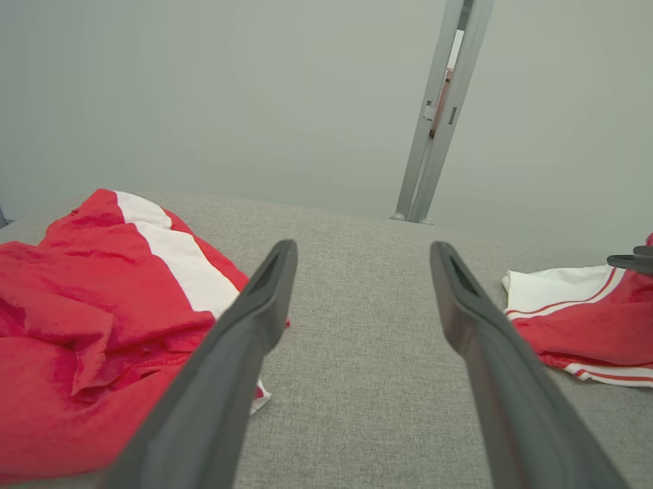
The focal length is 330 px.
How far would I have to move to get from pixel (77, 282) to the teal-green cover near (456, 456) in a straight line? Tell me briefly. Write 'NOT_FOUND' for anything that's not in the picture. NOT_FOUND
Find a grey post and give the pixel. Write 'NOT_FOUND' for anything that's not in the picture. (438, 115)
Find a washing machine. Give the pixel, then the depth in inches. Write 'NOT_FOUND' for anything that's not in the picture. NOT_FOUND
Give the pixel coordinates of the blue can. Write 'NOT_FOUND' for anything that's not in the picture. NOT_FOUND
